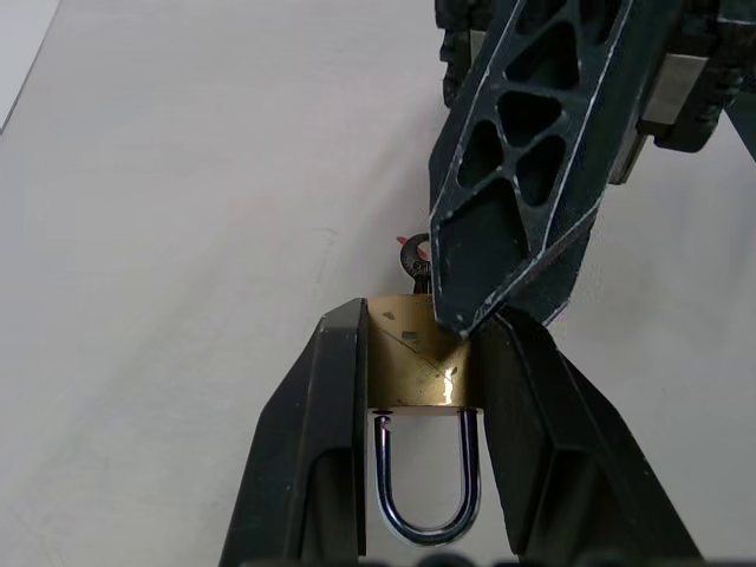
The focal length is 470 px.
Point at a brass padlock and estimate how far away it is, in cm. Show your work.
Location: (408, 354)
Edges: (423, 294), (424, 406)
Size in the image = sqrt((424 - 423)^2 + (406 - 294)^2) = 112 px
Physical size: about 2.1 cm
Distance = focal length * physical size / size in the image = 470 * 2.1 / 112 = 8.8 cm
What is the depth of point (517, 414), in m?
0.069
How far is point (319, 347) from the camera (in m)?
0.078
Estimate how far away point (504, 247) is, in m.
0.072
